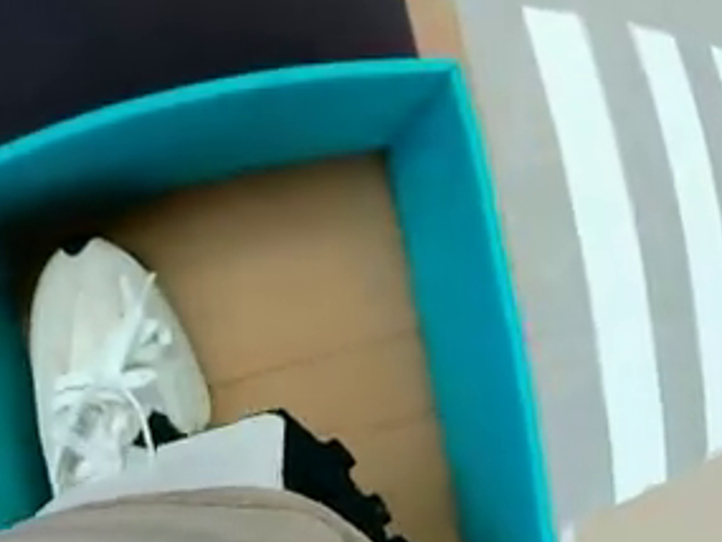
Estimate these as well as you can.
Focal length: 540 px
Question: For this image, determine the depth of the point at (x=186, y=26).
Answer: It's roughly 38.6 cm from the lens.

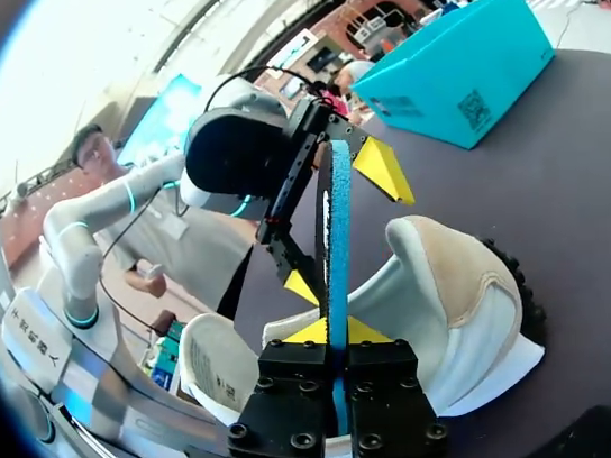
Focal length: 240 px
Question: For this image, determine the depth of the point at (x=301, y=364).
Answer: It's roughly 6.6 cm from the lens.

